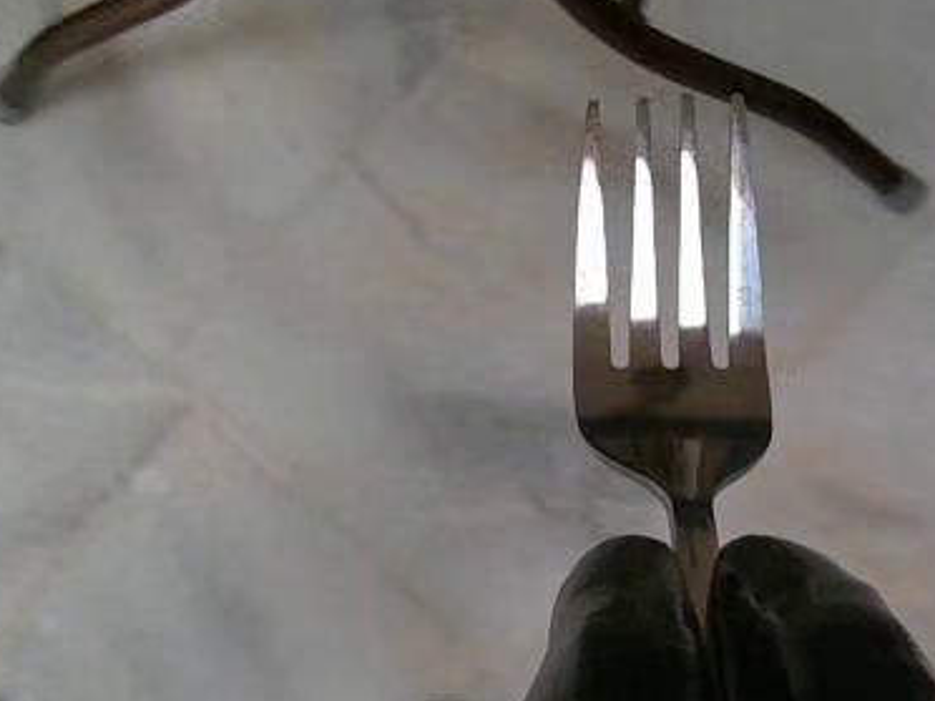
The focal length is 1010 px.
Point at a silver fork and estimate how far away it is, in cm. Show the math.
Pixel: (682, 425)
Edge pixels: (575, 366), (763, 351)
Apparent size = √((763 − 575)² + (366 − 351)²) = 189 px
Real size ≈ 2.2 cm
Depth = focal length × real size ÷ apparent size = 1010 × 2.2 ÷ 189 = 11.8 cm
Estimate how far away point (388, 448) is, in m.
0.671
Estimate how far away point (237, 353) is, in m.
0.680
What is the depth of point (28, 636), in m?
0.654
